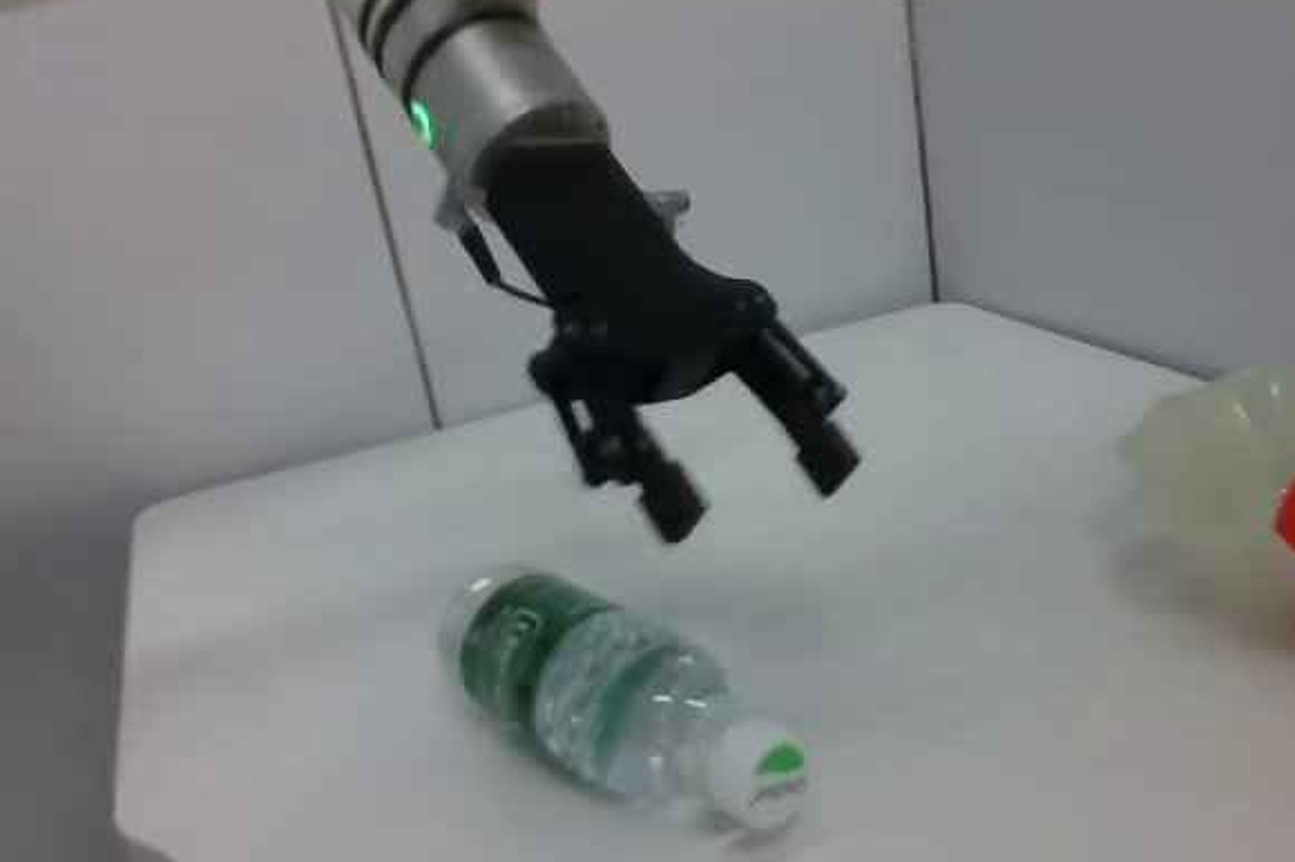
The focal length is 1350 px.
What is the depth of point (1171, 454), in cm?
58.7
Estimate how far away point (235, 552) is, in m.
0.773
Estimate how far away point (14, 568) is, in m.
0.861
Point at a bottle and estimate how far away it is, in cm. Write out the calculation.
Location: (615, 697)
Edges: (577, 782), (676, 634)
Span in pixels = √((676 - 577)² + (782 - 634)²) = 178 px
Actual span ≈ 6.3 cm
Depth = focal length × actual span / span in pixels = 1350 × 6.3 / 178 = 47.8 cm
